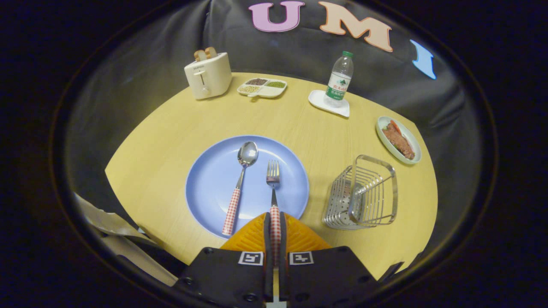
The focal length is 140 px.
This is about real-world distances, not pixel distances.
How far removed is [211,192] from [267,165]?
4.74 inches

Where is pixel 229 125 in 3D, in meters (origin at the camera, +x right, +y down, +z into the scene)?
(-0.122, -0.102, 0.338)

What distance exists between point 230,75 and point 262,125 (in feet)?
1.191

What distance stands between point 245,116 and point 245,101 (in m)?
0.091

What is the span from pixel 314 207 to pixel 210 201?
185 millimetres

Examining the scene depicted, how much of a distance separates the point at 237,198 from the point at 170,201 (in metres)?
0.161

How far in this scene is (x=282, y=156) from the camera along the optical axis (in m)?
0.271

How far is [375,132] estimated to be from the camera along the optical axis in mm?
350

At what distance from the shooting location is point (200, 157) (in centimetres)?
24.2

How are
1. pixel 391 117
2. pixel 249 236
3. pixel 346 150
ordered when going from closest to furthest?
pixel 249 236, pixel 346 150, pixel 391 117

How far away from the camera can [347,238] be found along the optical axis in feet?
0.624

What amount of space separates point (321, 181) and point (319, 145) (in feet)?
0.322

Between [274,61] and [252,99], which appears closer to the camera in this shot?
[252,99]

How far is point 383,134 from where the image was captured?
300mm

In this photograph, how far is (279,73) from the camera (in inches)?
23.98

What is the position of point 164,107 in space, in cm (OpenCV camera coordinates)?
(-48.1, -25.6, 41.1)

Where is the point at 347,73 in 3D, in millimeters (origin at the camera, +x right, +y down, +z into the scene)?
(201, -281, 285)

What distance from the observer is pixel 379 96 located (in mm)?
469

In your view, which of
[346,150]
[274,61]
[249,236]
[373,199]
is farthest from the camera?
[274,61]

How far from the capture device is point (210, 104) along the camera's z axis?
396mm

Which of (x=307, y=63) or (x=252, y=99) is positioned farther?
(x=307, y=63)

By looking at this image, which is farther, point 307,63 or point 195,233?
point 307,63

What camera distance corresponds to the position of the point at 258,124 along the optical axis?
13.40 inches
